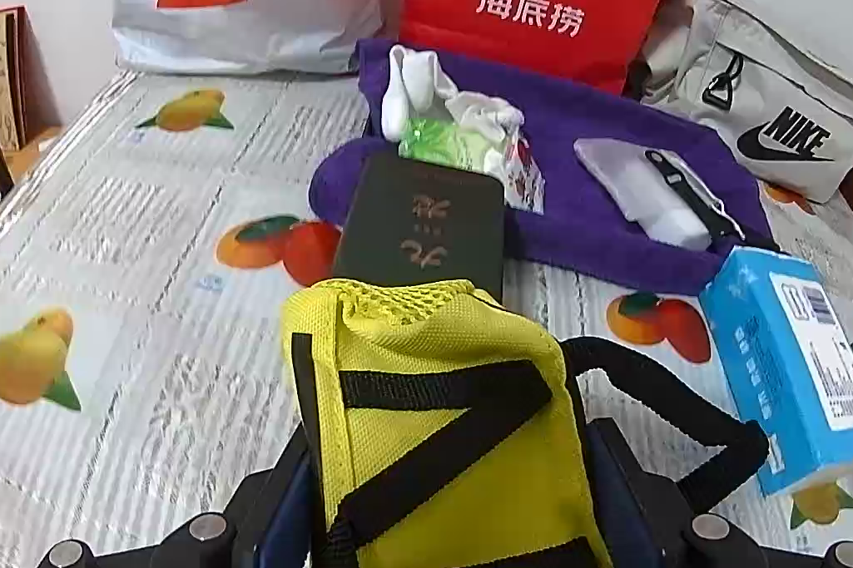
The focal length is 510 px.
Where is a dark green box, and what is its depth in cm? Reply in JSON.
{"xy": [420, 226], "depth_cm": 24.2}
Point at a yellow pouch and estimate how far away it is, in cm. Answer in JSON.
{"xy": [450, 467], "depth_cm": 9.8}
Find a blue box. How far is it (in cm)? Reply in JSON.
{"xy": [790, 368], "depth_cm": 25.0}
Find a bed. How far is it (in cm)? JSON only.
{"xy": [76, 235], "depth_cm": 26.2}
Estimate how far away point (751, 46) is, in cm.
41.1
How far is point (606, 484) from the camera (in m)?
0.094
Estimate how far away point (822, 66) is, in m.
0.416
